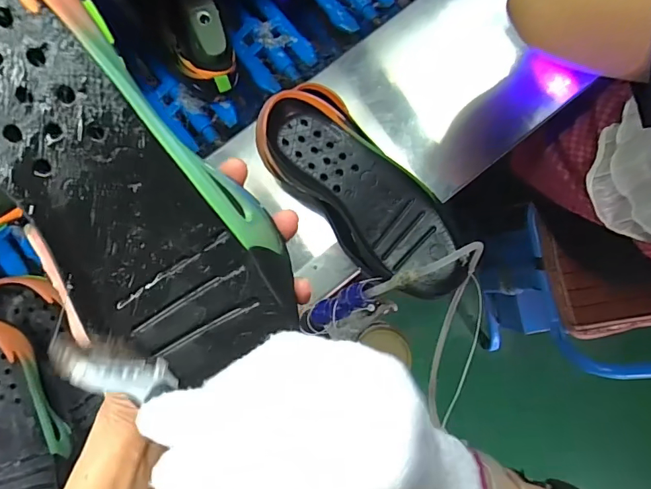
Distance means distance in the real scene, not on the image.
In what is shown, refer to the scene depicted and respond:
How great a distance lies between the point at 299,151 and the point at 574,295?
59.9cm

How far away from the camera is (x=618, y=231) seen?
23.83 inches

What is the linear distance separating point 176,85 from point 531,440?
49.75 inches

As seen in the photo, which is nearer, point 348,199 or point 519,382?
point 348,199

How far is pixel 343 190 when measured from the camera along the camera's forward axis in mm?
502

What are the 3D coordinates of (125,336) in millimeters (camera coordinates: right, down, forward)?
(-105, 48, 246)

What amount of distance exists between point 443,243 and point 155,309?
13.33 inches

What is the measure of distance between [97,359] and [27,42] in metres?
0.145

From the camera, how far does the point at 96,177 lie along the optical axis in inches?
8.83

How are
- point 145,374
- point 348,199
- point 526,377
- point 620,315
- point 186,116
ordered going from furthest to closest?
point 526,377, point 620,315, point 186,116, point 348,199, point 145,374

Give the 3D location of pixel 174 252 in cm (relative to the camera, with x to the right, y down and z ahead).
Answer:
(-7.8, 0.4, 24.2)

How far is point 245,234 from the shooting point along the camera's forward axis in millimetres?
223

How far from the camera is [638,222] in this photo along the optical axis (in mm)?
564

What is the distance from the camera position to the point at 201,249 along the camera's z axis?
0.242 meters

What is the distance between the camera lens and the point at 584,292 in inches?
31.78

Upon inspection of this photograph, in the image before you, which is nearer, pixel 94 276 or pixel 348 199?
pixel 94 276

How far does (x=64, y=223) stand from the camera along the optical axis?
0.752 feet

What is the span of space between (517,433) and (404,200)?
1099 millimetres

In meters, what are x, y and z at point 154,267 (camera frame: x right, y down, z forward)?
(-0.089, 0.012, 0.244)

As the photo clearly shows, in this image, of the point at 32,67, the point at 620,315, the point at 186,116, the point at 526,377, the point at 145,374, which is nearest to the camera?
the point at 32,67

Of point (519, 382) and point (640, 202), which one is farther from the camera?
point (519, 382)

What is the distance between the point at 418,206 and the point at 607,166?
267 mm

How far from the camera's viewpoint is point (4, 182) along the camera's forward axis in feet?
0.711
